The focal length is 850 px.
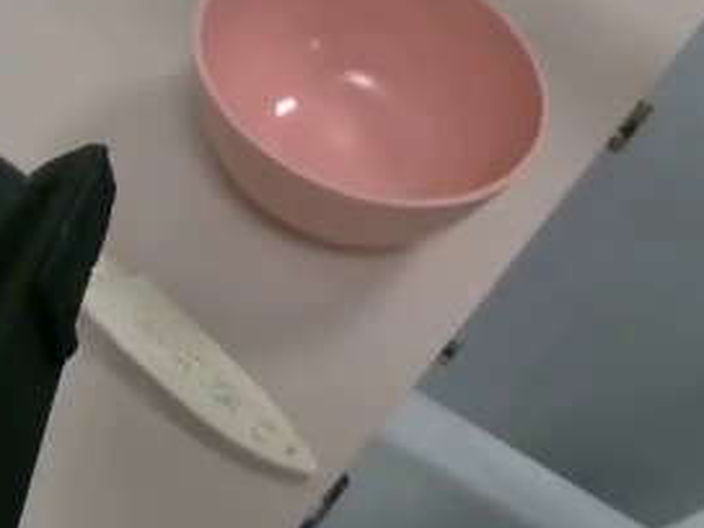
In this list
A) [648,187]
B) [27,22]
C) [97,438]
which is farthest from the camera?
[648,187]

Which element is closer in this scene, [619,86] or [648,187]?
[619,86]

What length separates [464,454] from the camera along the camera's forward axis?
115.8cm

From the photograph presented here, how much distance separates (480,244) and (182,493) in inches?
6.50

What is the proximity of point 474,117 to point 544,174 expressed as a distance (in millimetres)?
52

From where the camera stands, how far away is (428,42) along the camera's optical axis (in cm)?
38.2

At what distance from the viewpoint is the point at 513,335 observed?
0.896 meters

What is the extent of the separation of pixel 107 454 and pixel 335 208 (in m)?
0.111

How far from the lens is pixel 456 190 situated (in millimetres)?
367

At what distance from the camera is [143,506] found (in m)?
0.277

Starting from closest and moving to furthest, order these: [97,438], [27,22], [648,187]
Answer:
1. [97,438]
2. [27,22]
3. [648,187]

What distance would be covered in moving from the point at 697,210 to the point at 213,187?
1.494 feet

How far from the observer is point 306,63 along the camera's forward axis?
37.7 centimetres

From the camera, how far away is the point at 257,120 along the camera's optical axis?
0.359 metres

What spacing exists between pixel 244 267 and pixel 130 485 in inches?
3.71

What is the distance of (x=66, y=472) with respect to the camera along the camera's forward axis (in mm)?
278

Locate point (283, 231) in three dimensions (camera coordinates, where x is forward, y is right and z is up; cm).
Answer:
(35.0, -2.8, 1.4)

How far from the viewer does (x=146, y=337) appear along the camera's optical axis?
0.983 ft

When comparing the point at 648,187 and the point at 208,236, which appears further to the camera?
the point at 648,187

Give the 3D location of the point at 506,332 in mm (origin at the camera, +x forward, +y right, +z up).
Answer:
(901, 163, -72)

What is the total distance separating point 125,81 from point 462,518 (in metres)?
0.876

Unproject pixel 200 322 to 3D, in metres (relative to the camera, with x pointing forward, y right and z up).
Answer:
(0.318, -0.056, -0.021)

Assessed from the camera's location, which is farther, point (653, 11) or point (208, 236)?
point (653, 11)
